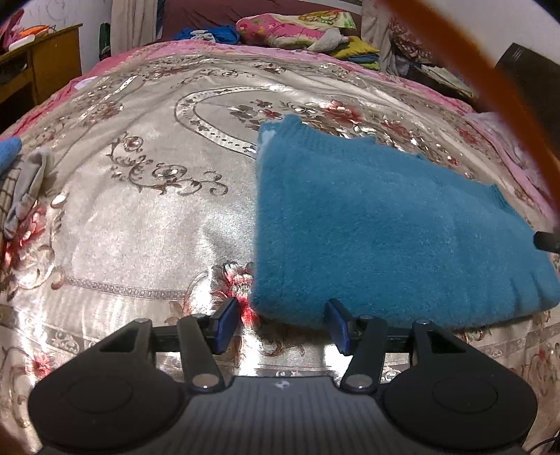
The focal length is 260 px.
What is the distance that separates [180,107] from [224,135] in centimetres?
13.0

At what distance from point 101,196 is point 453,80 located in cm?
189.3

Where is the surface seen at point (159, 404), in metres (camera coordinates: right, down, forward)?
(-0.028, 0.037, 0.047)

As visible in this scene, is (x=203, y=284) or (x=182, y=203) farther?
(x=182, y=203)

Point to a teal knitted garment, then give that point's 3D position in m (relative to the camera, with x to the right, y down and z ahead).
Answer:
(385, 228), at (0.086, -0.013, 0.207)

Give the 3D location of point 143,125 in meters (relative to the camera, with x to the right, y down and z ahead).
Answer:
(-0.202, -0.172, 0.315)

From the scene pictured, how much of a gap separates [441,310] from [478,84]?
1939mm

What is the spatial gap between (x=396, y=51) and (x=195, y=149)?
2100mm

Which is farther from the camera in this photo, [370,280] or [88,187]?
[88,187]

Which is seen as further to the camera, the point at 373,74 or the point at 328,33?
the point at 328,33

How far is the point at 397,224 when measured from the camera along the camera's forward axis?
0.699 ft

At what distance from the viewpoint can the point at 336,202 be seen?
20.9 centimetres

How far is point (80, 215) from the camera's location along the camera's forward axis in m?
0.20

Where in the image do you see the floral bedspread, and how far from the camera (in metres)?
[140, 228], 0.208 metres

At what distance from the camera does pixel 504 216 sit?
29.0 cm

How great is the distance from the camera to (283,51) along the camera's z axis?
93.7 cm

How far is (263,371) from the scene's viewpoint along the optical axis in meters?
0.16

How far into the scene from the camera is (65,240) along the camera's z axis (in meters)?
0.19

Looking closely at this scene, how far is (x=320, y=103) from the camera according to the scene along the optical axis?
482mm

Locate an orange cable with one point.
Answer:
(490, 98)
